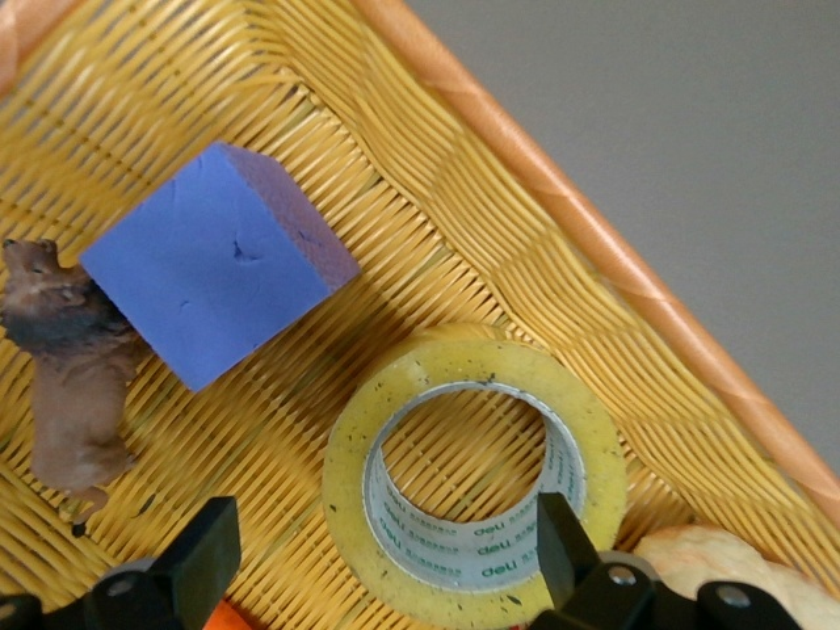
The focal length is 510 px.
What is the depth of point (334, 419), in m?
0.23
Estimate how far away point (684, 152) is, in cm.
22.8
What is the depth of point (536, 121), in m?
0.23
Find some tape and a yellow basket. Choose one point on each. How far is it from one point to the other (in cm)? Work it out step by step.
Tape: at (450, 574), depth: about 20.1 cm
Yellow basket: at (462, 223), depth: about 20.2 cm
Offset in the image plane: about 13.9 cm
Depth offset = 20.2 - 20.1 = 0.1 cm
Distance = sqrt(offset in the image plane^2 + depth offset^2) = sqrt(13.9^2 + 0.1^2) = 13.9 cm
